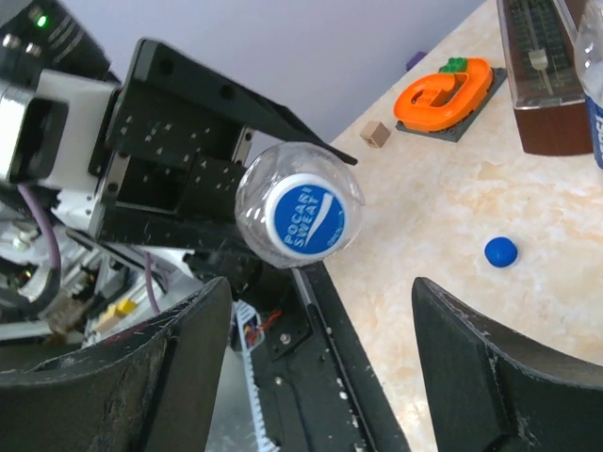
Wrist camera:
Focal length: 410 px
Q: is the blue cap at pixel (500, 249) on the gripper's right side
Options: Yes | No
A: Yes
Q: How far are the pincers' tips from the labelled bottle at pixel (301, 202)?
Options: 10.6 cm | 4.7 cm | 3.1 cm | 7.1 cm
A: 3.1 cm
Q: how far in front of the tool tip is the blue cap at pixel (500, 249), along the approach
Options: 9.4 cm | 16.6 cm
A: 16.6 cm
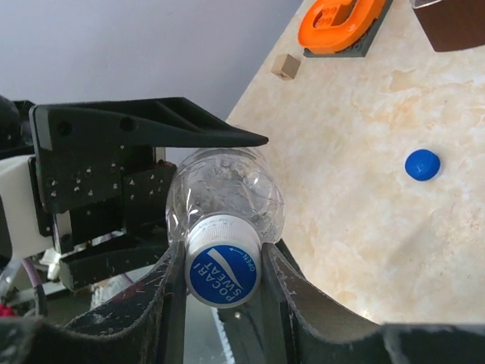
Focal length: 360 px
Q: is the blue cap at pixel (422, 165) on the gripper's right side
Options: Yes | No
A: Yes
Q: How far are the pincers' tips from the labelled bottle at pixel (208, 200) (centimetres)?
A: 2.7 cm
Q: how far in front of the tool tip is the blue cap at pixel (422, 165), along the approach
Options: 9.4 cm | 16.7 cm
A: 16.7 cm
